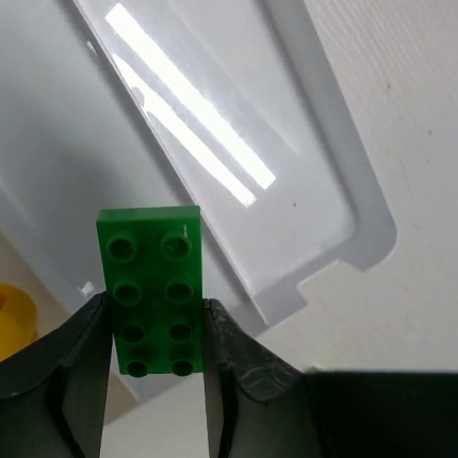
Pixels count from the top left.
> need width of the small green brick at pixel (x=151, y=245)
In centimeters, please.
The physical width of the small green brick at pixel (x=151, y=245) comes out to 3.0 cm.
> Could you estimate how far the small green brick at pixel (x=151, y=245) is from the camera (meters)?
The camera is separated from the small green brick at pixel (x=151, y=245) by 0.129 m.
